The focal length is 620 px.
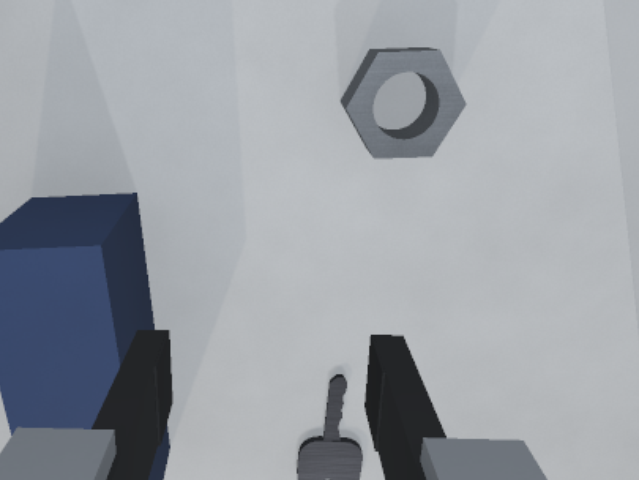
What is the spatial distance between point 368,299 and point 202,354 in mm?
69

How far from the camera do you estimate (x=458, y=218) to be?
22.9 centimetres

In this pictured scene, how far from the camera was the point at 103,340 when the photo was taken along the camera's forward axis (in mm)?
175

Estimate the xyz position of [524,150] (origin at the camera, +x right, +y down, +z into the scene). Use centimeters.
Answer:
(7.0, -3.0, 22.2)

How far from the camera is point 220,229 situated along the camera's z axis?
222 millimetres

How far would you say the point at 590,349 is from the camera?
0.829ft

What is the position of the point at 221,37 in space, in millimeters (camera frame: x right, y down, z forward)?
(-32, -65, 200)

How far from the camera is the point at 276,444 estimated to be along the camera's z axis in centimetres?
25.7

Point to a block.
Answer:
[67,313]

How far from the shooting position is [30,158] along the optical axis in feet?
0.680

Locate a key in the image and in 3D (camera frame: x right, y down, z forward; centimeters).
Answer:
[330,450], at (0.4, 8.9, 25.6)

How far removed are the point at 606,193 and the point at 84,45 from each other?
0.186 metres

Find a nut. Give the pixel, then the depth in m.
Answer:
(433, 111), 0.203 m

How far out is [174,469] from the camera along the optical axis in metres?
0.258

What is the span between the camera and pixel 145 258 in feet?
0.733
